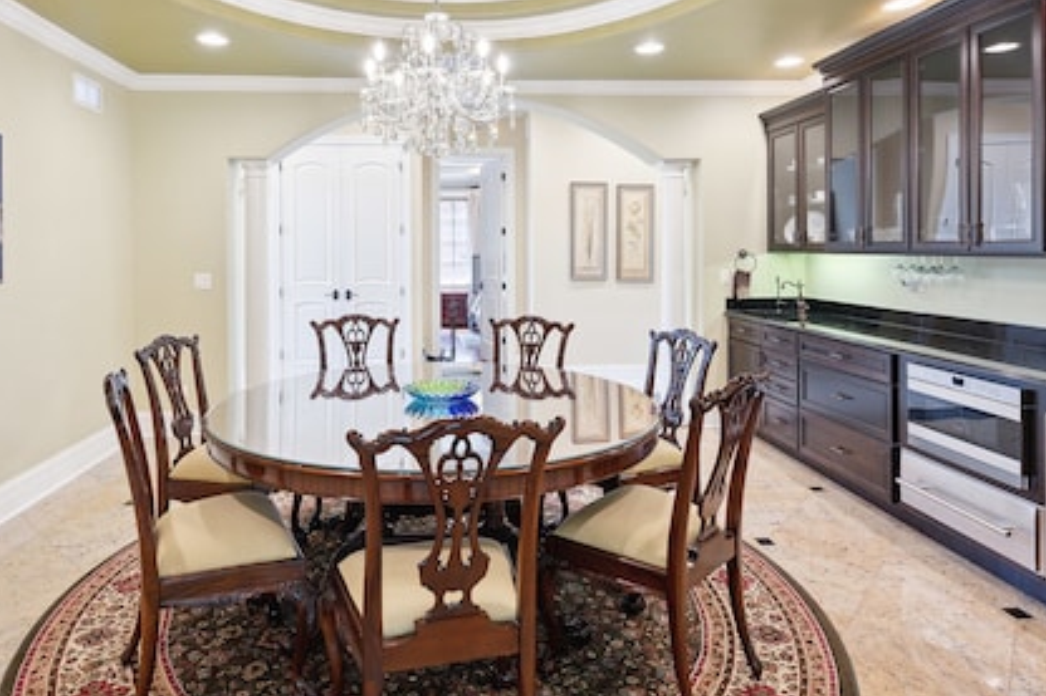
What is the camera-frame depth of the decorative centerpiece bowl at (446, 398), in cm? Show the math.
Edge pixels: (407, 399), (478, 397)
Physical size parallel to the image plane ≈ 28.3 cm
Apparent size = √((478 − 407)² + (399 − 397)²) = 71 px
Focal length ≈ 690 px
Depth = focal length × physical size / apparent size = 690 × 28.3 / 71 = 275.0 cm
